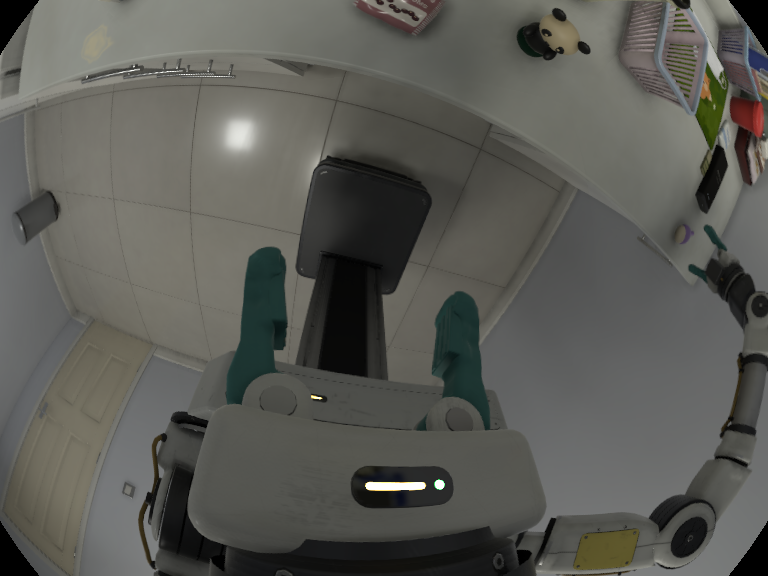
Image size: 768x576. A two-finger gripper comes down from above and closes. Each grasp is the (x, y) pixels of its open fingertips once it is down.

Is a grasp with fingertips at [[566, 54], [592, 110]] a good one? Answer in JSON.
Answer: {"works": false, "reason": "finger_hits_object"}

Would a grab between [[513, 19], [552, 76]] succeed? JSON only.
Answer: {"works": false, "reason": "misses"}

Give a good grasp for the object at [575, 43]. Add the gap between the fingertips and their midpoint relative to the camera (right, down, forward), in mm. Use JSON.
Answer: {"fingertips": [[537, 5], [570, 67]], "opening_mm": 71, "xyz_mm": [161, -237, 136]}

